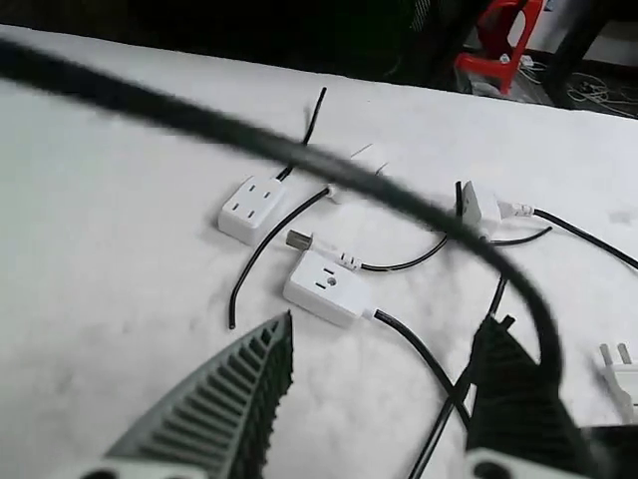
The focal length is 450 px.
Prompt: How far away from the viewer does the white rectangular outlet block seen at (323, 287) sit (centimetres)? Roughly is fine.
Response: 27 cm

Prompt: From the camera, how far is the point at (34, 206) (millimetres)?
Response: 294 mm

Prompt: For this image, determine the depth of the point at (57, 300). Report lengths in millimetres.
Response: 255 mm

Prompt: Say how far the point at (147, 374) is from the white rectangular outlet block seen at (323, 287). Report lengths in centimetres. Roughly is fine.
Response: 11 cm

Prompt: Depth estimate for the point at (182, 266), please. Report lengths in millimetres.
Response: 284 mm

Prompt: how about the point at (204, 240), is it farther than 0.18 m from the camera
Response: yes

